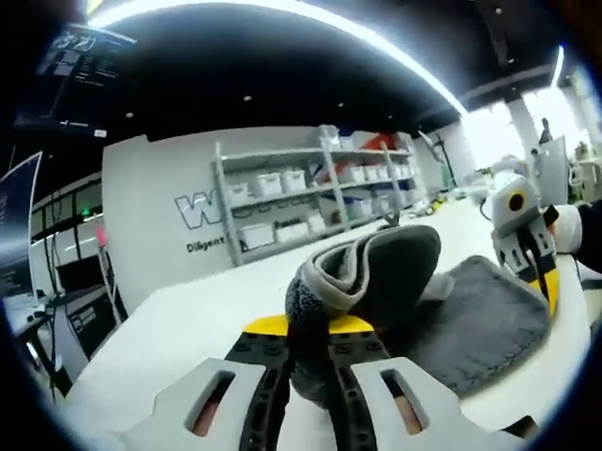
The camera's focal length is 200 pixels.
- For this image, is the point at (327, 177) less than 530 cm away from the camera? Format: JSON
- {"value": true}
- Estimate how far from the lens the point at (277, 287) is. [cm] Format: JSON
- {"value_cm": 50.2}
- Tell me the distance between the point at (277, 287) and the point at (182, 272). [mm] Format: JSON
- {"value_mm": 2264}
